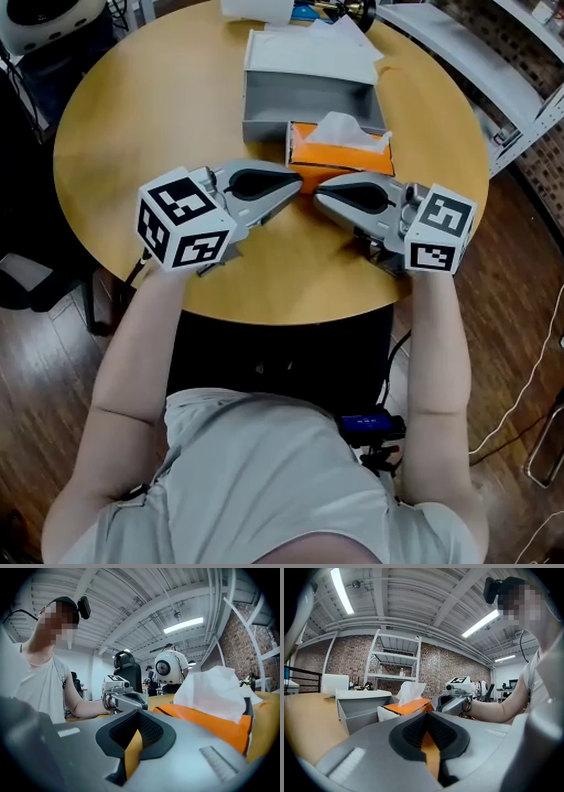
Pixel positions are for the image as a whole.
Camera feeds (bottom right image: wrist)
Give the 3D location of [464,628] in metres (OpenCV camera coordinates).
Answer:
(1.438, -1.829, 1.805)

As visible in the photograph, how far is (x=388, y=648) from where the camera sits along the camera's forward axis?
4.933 feet

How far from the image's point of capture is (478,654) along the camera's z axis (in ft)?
8.799

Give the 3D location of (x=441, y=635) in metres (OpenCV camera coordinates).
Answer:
(0.597, -1.478, 1.946)

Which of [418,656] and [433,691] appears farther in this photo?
[433,691]

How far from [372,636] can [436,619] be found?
1931 mm

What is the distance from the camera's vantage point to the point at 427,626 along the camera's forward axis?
5.325 ft

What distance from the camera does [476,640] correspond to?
205.6cm

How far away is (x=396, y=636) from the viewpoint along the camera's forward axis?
109.9 cm

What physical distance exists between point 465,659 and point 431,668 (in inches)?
70.30

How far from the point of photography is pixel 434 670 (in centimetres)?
201.6

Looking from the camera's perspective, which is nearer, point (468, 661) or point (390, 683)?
point (390, 683)

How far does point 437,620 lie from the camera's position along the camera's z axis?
4.874 feet

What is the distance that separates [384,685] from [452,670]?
2.197 meters

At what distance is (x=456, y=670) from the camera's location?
2.357 m

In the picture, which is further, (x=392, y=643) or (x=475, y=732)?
(x=392, y=643)

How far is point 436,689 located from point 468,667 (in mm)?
1963
